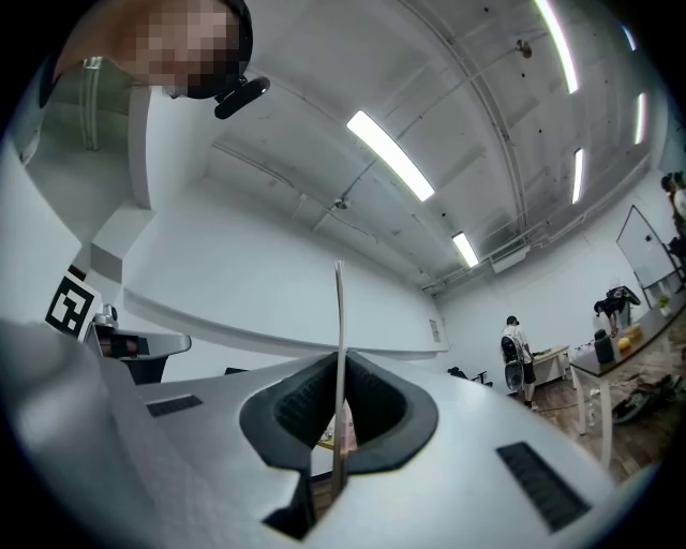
depth at the spot at pixel (209,325) - 114 centimetres
the spot at pixel (465,231) to the spot at pixel (426,142) depth separation - 122 centimetres
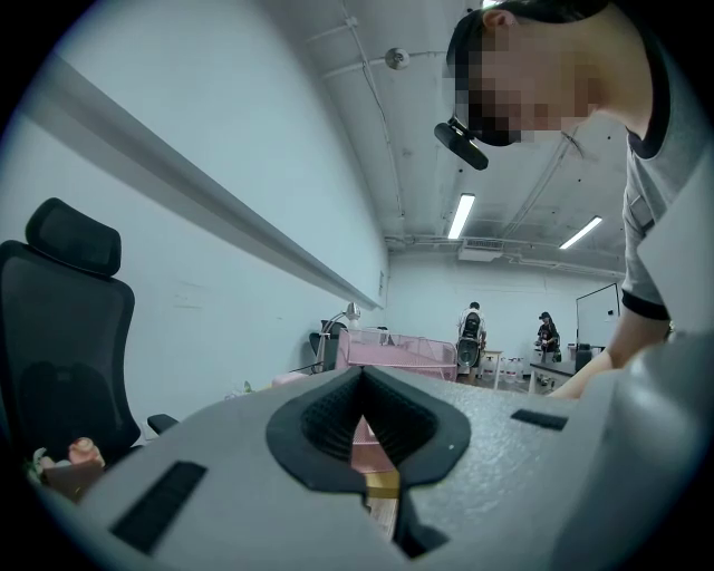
depth at the spot at pixel (267,221) - 83 centimetres
